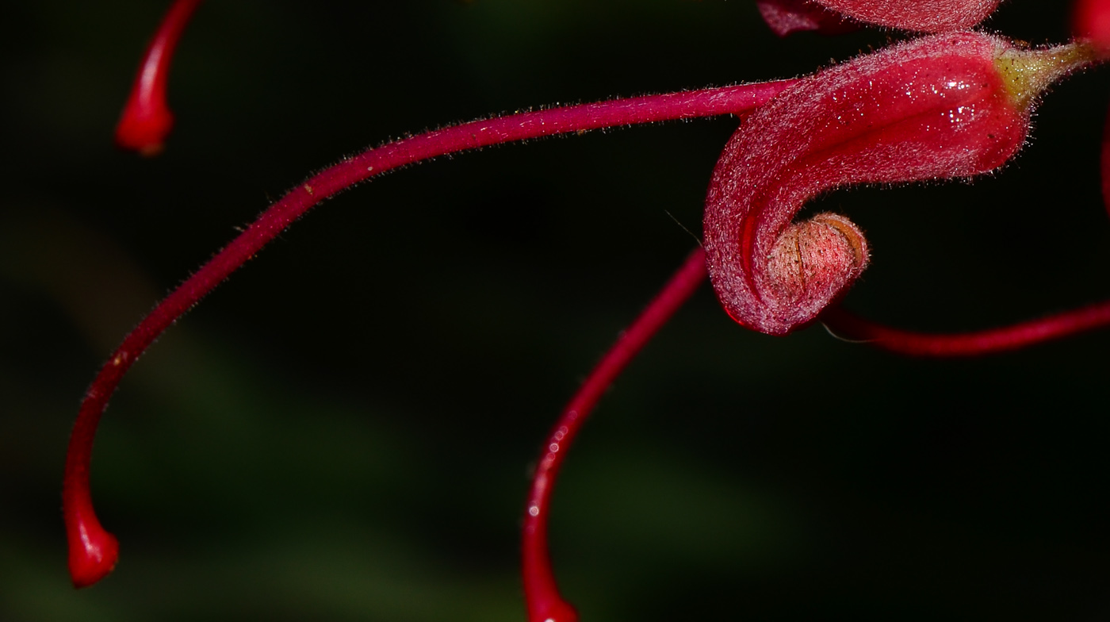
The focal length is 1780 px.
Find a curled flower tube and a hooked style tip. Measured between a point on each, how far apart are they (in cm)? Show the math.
Curled flower tube: pixel (851, 149), depth: about 4.7 cm
Hooked style tip: pixel (90, 550), depth: about 5.6 cm
Gap in the image plane: about 2.5 cm
Depth gap = 5.6 - 4.7 = 0.9 cm
Total distance = sqrt(gap in the image plane^2 + depth gap^2) = sqrt(2.5^2 + 0.9^2) = 2.7 cm
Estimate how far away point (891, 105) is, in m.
0.047
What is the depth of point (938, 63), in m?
0.047
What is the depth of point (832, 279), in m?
0.047
